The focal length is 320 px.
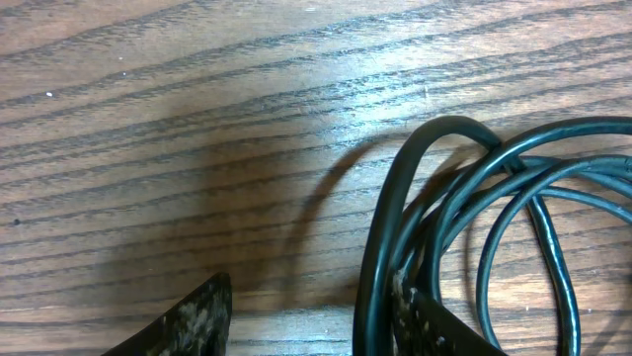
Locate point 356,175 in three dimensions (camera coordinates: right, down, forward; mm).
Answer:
(13, -1, 101)

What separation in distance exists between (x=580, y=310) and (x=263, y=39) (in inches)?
5.58

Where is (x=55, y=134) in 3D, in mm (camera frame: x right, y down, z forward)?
(-76, -13, 92)

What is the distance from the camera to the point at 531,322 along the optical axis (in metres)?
0.111

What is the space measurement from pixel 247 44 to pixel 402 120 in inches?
2.08

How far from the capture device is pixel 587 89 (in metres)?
0.107

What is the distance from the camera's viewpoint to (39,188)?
0.305 ft

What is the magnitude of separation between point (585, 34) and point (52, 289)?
7.35 inches

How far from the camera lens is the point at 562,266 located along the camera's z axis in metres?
0.109

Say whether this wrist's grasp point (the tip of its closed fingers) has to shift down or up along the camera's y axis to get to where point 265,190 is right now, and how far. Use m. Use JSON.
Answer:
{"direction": "up", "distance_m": 0.030}

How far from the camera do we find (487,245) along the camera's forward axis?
10.6cm

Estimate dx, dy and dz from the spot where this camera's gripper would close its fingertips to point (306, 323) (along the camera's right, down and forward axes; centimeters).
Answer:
(-0.2, 1.3, 0.8)

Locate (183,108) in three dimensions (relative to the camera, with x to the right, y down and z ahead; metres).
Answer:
(-0.040, -0.021, 0.095)

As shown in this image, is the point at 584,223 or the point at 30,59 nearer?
the point at 30,59

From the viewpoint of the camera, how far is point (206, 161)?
0.317ft

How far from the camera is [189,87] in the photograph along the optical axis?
0.095 metres

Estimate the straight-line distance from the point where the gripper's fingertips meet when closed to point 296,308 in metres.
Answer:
0.012

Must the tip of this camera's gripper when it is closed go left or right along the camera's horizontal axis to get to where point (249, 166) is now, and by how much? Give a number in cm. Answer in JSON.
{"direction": "left", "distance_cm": 2.0}

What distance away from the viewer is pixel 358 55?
3.89 inches

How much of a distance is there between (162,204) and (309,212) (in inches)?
1.76

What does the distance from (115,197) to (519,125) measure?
13.0cm

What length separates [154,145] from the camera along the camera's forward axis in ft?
0.312
